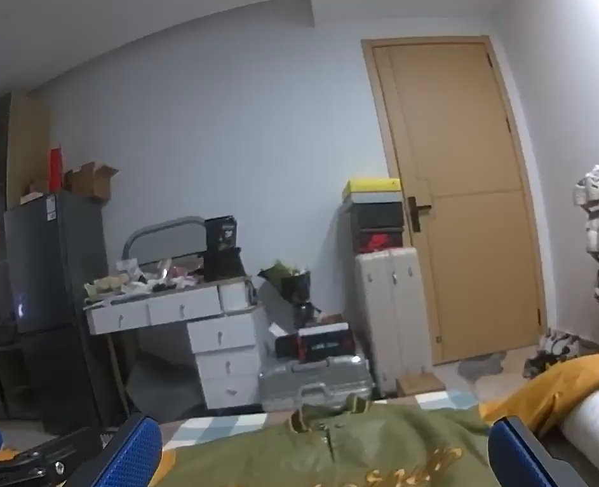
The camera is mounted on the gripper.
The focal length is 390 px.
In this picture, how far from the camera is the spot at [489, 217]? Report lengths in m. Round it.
2.11 meters
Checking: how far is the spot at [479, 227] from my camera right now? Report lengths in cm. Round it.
211 centimeters
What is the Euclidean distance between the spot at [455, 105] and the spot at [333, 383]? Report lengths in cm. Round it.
177 centimeters
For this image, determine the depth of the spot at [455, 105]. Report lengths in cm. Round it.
217 centimeters
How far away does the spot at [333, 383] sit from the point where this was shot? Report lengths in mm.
1494 millimeters
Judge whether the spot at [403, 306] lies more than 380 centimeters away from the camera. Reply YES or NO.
NO
